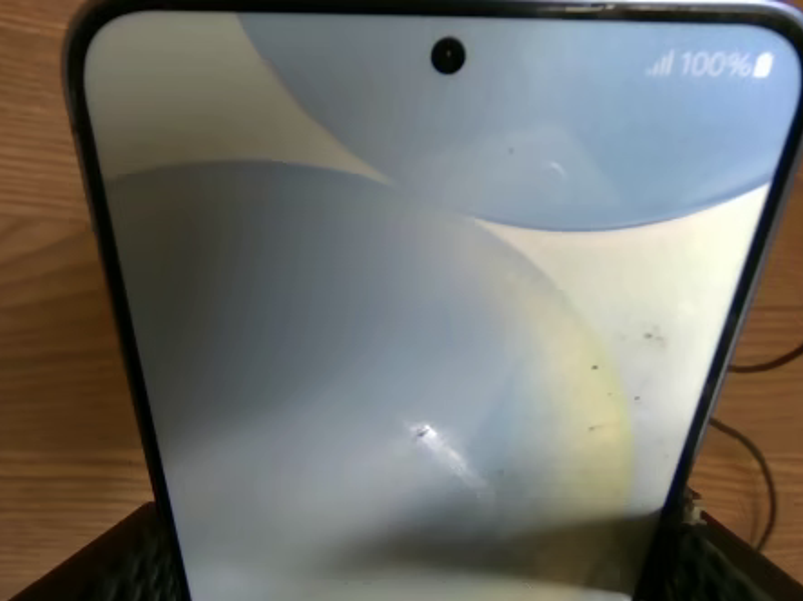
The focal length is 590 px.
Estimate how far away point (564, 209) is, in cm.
6.3
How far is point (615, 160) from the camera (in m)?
0.060
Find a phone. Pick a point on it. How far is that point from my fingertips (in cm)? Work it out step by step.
Where the fingertips would meet: pixel (384, 535), depth ≈ 9.5 cm
Phone: pixel (437, 196), depth ≈ 6.3 cm
Ahead = object depth - fingertip depth = 6.3 - 9.5 = -3.2 cm
Right of the fingertips ≈ 0.6 cm
Down from the fingertips ≈ -4.8 cm
Distance = √(ahead² + right² + down²) = √((-3.2)² + 0.6² + (-4.8)²) = 5.8 cm
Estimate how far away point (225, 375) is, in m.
0.074
